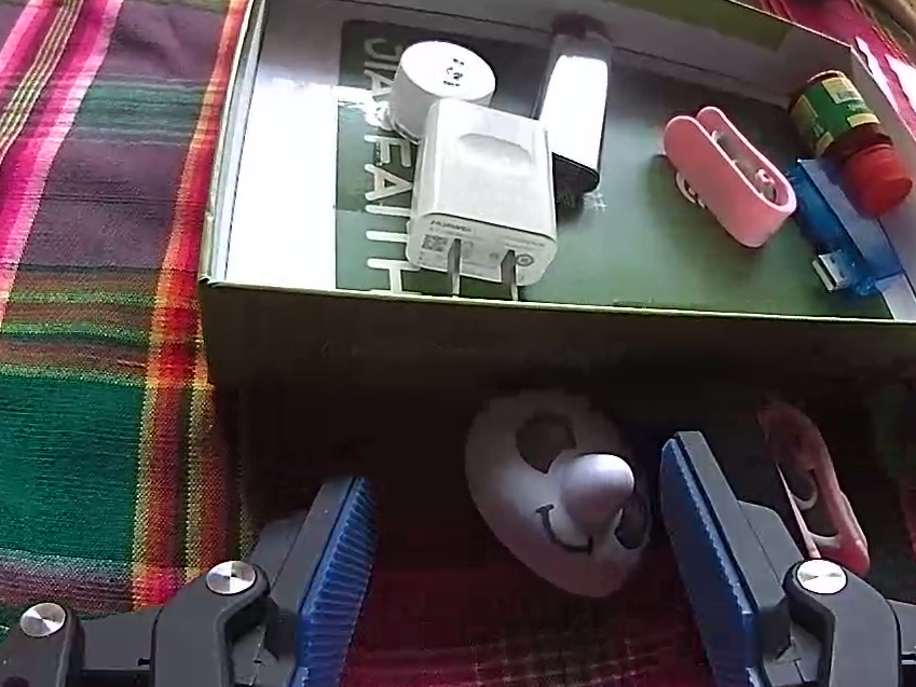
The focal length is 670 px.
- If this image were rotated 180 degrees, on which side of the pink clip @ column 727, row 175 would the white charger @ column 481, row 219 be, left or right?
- Right
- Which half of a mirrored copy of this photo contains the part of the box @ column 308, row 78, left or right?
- Right
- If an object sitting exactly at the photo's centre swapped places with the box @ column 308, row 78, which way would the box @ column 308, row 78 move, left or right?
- Right
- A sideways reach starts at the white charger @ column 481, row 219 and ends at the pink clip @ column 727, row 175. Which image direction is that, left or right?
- Right
